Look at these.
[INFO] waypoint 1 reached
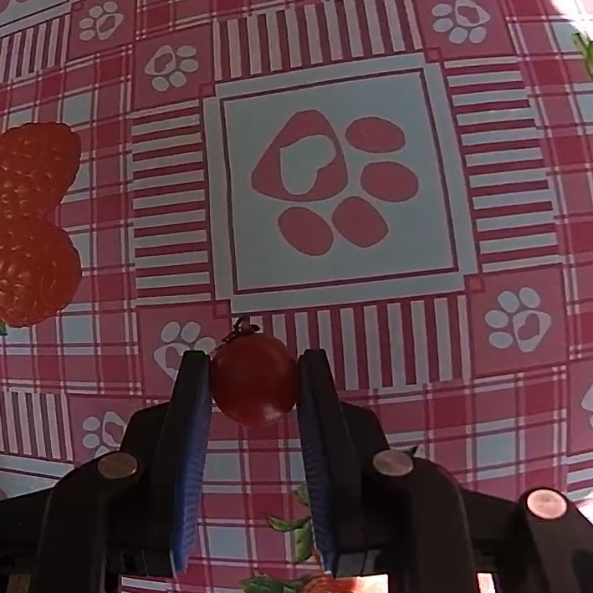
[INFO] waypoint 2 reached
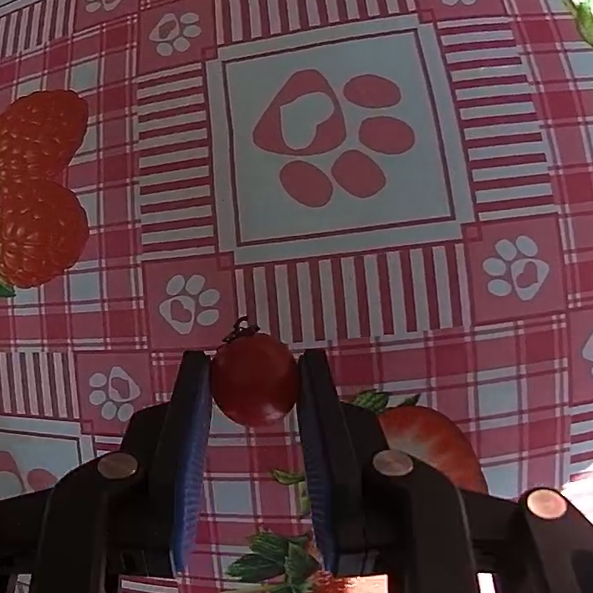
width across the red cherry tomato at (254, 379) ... 0.022 m
